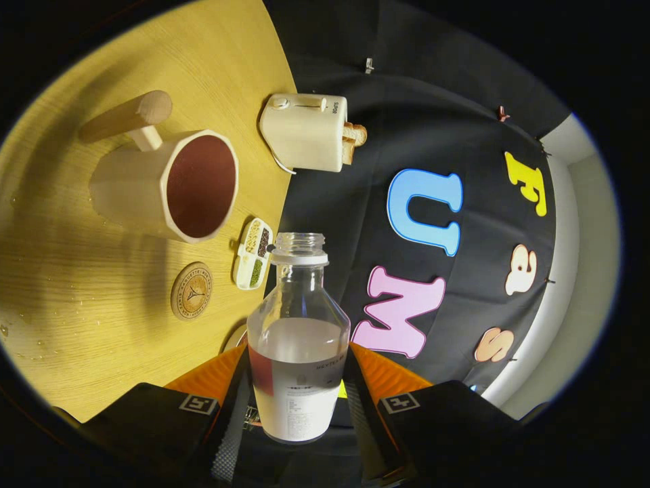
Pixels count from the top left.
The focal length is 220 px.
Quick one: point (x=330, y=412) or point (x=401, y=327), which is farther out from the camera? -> Point (x=401, y=327)
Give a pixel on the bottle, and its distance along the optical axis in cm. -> (x=297, y=339), 9.6 cm
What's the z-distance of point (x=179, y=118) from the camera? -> 16.6 cm
